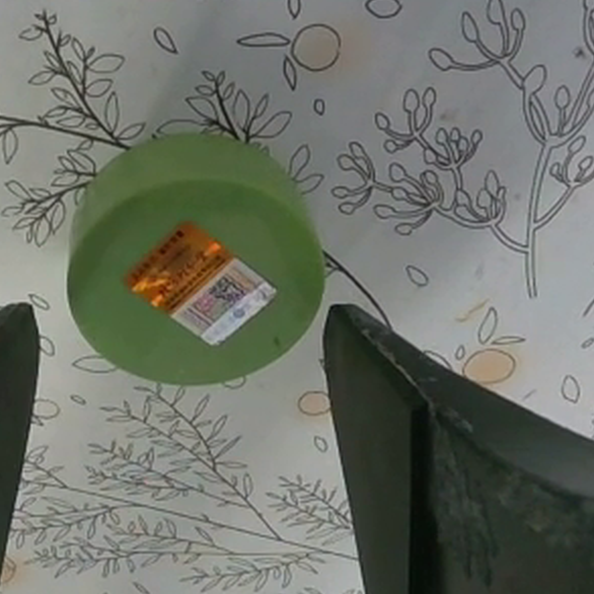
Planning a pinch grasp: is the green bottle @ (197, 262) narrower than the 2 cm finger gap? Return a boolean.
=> False
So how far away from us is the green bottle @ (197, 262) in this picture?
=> 147 mm
